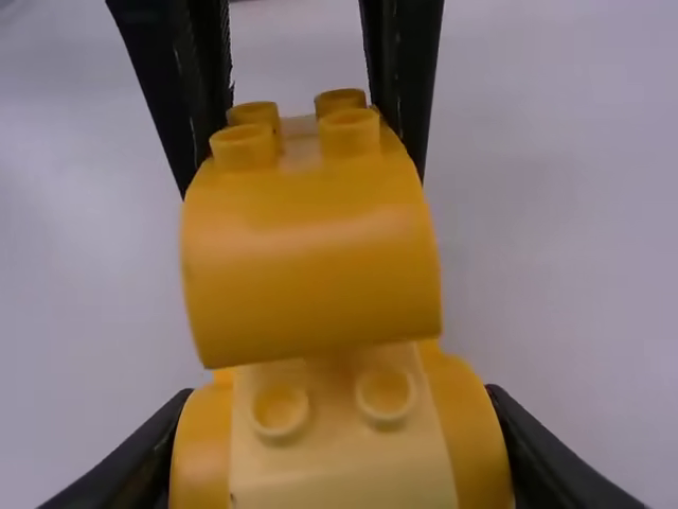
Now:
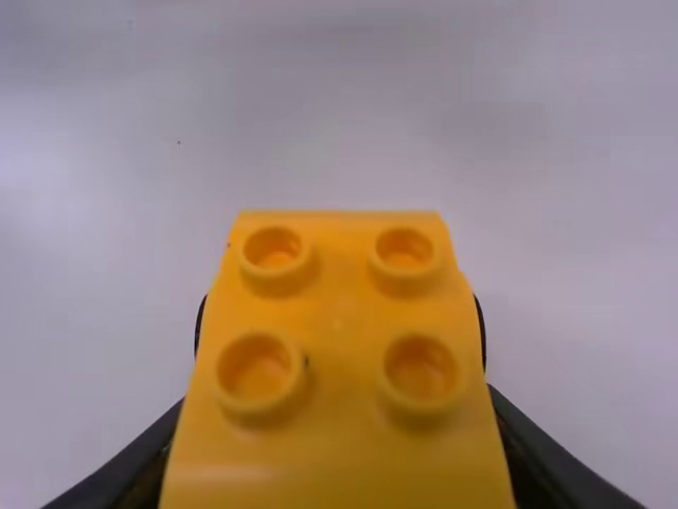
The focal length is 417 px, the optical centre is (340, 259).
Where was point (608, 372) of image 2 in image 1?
[576, 270]
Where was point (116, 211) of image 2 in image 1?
[165, 170]
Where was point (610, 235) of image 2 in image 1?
[582, 176]
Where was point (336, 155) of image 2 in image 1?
hidden
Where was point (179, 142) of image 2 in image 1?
hidden
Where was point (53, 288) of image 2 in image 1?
[116, 225]
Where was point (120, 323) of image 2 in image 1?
[172, 247]
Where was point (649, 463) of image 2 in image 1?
[606, 329]
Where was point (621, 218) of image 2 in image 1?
[592, 164]
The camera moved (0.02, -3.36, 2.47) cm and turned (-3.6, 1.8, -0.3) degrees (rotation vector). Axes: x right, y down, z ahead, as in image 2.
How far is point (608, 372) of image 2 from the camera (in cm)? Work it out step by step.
In image 1: (576, 270)
Lens distortion: small
Corrected for the turn = (576, 270) rotated by (3.6, -1.8, 0.3) degrees = (559, 245)
Shift in y = 245 - 372 = -127 px
Pixels from centre = 245 - 259 = -14 px
Depth = (focal length * move down - pixels from centre * move ahead) / shift = (417 * (-3.36) - (-14) * 2.47) / (-127) = (-1401.12 - (-34.58)) / (-127) = -1366.54 / (-127) = 10.8 cm
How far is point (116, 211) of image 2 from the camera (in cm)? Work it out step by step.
In image 1: (165, 170)
Lens distortion: small
Corrected for the turn = (165, 170) rotated by (3.6, -1.8, 0.3) degrees = (147, 140)
Shift in y = 140 - 211 = -71 px
Pixels from centre = 140 - 259 = -119 px
Depth = (focal length * move down - pixels from centre * move ahead) / shift = (417 * (-3.36) - (-119) * 2.47) / (-71) = (-1401.12 - (-293.93)) / (-71) = -1107.19 / (-71) = 15.6 cm
